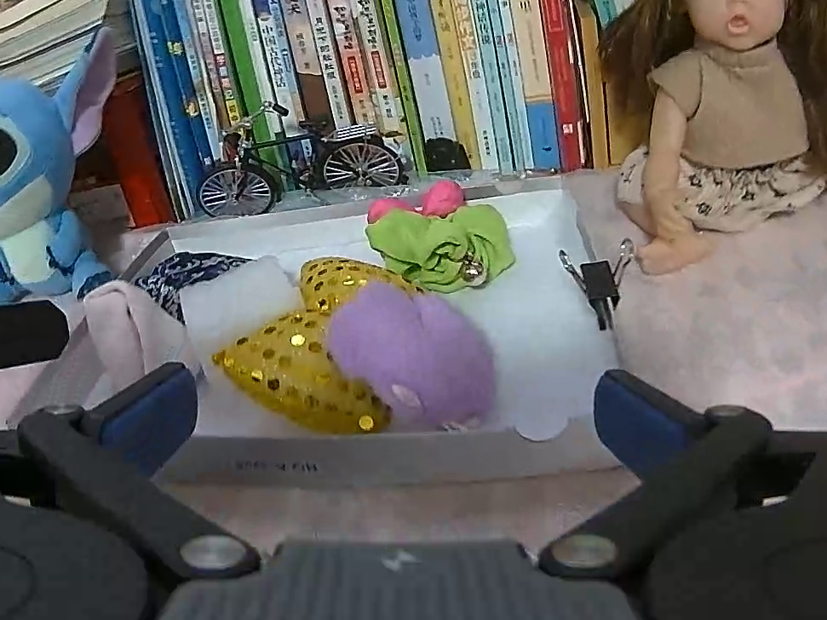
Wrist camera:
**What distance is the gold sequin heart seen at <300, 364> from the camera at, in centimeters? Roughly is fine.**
27 cm

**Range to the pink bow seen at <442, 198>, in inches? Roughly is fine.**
16 in

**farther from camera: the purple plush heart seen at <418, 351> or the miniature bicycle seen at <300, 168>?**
the miniature bicycle

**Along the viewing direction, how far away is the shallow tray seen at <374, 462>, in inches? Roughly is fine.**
10 in

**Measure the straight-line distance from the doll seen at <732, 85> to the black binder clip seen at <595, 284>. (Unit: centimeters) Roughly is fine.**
18 cm

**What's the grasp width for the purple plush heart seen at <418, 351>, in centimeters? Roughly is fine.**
8 cm

